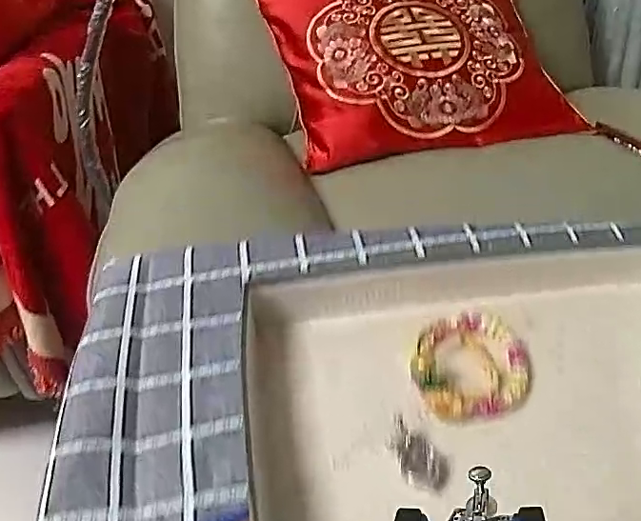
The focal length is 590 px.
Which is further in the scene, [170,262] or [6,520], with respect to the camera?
[6,520]

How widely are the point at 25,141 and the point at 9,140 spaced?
25mm

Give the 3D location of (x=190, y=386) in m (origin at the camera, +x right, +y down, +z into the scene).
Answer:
(-0.073, 0.066, 0.314)

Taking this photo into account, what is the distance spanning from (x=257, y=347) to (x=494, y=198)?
41.9cm

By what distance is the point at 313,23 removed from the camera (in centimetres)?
82.0

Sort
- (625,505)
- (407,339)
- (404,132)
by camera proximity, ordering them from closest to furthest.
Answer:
(625,505) → (407,339) → (404,132)

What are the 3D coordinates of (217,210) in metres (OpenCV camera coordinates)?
(-0.102, -0.050, 0.576)

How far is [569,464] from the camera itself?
24.0cm

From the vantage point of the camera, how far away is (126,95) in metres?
1.15

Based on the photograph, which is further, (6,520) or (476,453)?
(6,520)

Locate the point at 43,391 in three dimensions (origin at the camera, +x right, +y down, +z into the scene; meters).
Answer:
(-0.395, 0.158, 0.744)

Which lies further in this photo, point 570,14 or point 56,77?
point 570,14

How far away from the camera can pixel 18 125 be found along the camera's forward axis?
0.66 m

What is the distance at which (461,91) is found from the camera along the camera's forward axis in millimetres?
780

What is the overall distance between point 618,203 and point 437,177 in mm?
217

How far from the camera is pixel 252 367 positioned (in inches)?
11.44

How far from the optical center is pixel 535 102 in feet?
2.62

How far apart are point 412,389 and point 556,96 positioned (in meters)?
0.69

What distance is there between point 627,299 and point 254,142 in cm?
54.6

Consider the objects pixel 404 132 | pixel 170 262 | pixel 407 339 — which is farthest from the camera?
pixel 404 132

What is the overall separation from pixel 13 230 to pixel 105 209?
13.5cm

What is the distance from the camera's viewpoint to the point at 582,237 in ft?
1.33

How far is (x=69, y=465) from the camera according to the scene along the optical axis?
26.9 cm
